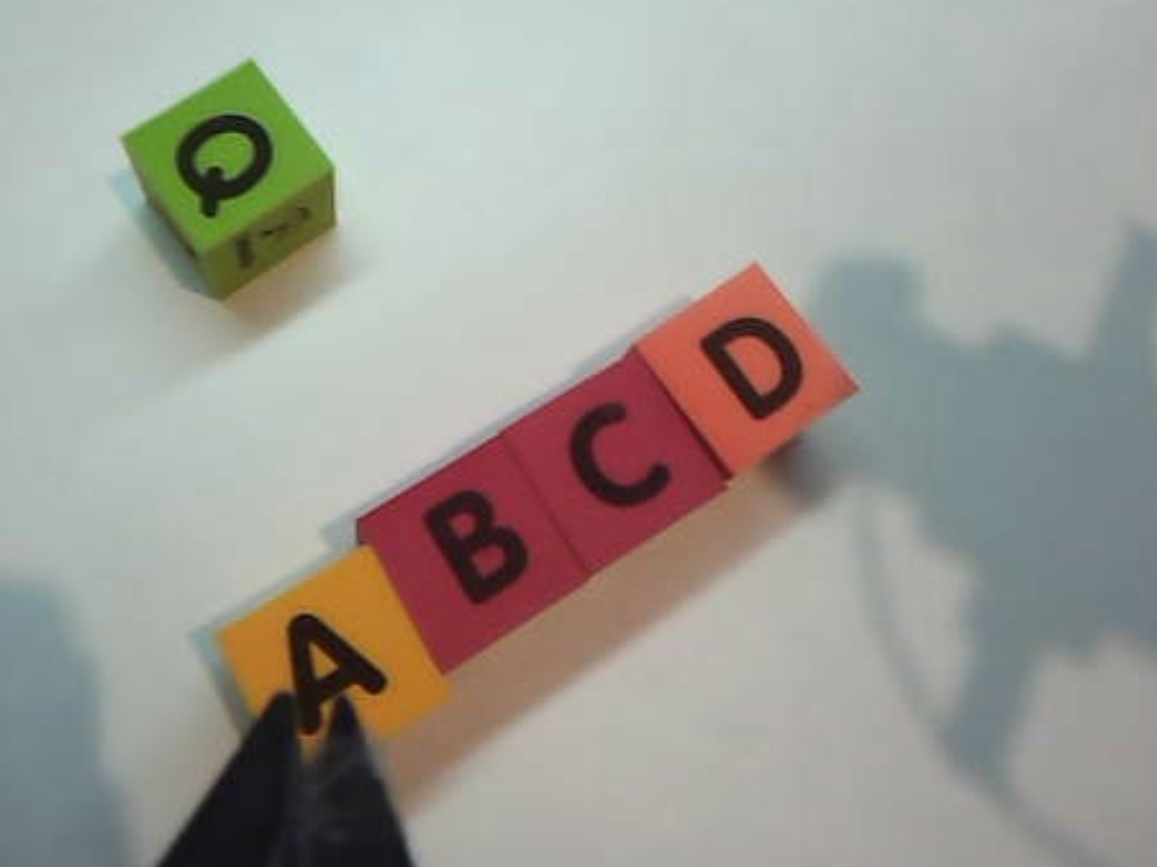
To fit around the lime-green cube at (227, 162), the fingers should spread 5 centimeters.
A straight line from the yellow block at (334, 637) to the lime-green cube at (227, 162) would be 15 centimeters long.
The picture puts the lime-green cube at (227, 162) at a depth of 38 centimeters.
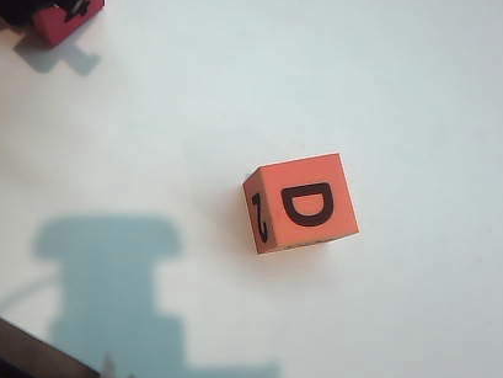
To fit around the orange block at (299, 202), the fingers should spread 6 centimeters.
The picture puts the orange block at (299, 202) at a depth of 34 centimeters.
